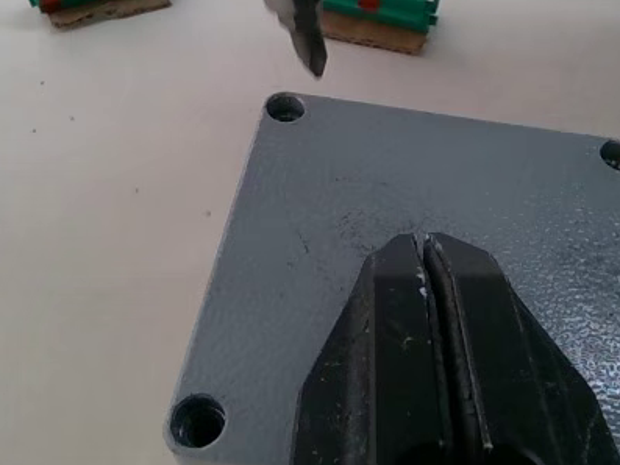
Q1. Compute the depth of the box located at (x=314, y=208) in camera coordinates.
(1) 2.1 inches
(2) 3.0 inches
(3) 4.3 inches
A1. 3

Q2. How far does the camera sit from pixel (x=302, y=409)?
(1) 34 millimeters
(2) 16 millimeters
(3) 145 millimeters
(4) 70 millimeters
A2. 4

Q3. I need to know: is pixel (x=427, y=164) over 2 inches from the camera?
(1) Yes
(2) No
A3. 1

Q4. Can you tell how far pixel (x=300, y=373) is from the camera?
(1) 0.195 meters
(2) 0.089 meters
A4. 2

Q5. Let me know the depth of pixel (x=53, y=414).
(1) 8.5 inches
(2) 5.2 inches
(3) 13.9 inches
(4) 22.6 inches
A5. 2

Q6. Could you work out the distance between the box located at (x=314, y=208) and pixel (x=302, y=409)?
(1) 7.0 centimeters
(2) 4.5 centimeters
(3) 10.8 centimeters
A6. 2

